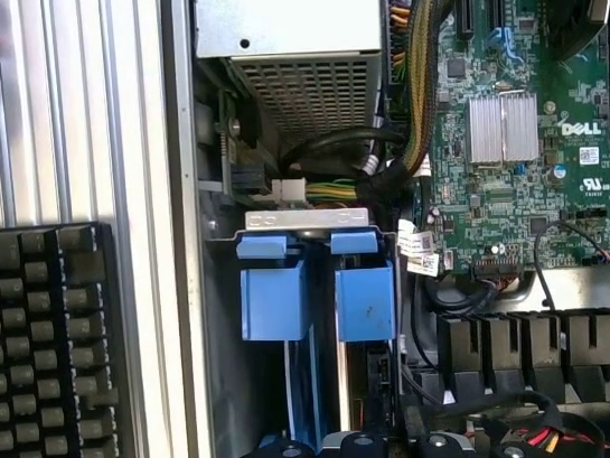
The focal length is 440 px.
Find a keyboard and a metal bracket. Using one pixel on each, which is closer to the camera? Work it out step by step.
Keyboard: at (57, 370), depth ≈ 29.1 cm
Metal bracket: at (301, 218), depth ≈ 15.9 cm
Depths: 15.9 < 29.1
Closer: metal bracket
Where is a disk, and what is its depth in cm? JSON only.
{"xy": [367, 302], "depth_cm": 16.1}
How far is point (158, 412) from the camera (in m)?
0.327
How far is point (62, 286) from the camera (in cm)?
29.2
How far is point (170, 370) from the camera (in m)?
0.326
